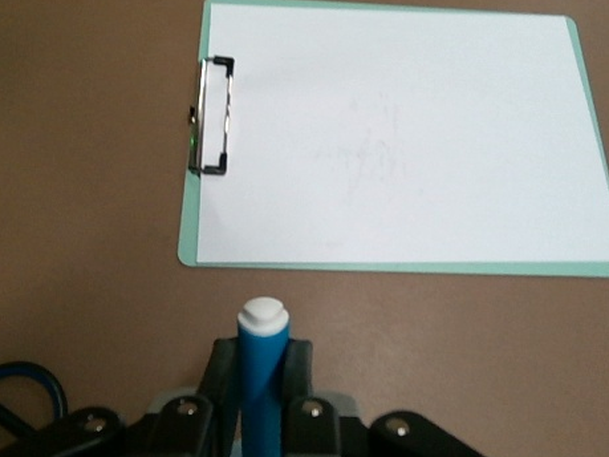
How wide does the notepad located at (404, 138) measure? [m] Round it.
0.30 m

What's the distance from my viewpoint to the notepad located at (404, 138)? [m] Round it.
0.38 m

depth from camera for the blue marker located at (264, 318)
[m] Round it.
0.15 m

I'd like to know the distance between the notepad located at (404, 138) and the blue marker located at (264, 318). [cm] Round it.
26 cm

